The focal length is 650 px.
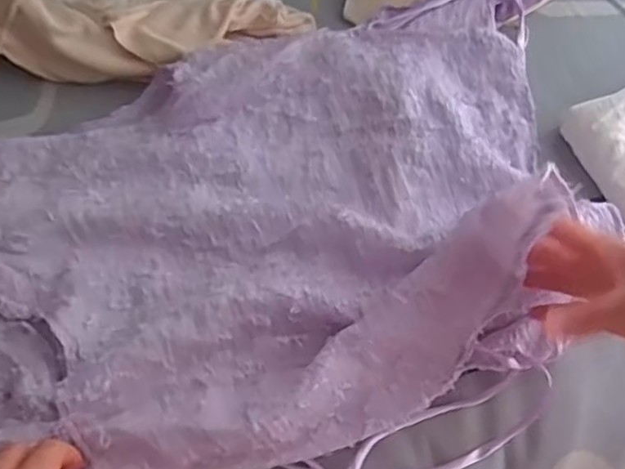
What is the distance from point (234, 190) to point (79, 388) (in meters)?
0.205

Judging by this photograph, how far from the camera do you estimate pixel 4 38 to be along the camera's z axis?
640mm

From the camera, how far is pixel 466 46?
62.7 cm

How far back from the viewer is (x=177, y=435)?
1.502 ft

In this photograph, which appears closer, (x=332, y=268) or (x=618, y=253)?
(x=618, y=253)

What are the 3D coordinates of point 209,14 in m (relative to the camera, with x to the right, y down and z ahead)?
(-0.092, -0.203, 0.645)

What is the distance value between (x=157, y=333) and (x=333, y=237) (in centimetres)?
15.2

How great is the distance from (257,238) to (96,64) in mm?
235

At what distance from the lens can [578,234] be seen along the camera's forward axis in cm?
40.9

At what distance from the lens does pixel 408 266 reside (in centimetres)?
50.1

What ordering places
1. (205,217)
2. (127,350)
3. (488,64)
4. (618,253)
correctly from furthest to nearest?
(488,64)
(205,217)
(127,350)
(618,253)

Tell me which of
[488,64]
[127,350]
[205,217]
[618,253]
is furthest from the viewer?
[488,64]

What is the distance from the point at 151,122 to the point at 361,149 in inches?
7.65

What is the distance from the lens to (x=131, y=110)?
2.089ft

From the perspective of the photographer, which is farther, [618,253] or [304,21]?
[304,21]

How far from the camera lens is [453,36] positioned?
2.065 ft

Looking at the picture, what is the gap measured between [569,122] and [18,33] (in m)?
0.497

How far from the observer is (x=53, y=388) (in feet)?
1.607

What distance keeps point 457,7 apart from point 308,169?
0.223m

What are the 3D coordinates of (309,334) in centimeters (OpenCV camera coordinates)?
(-0.1, 7.8, 50.6)

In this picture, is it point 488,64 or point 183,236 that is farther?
point 488,64

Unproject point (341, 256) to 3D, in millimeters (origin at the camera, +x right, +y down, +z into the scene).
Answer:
(24, 18, 523)

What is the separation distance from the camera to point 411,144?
0.566 m
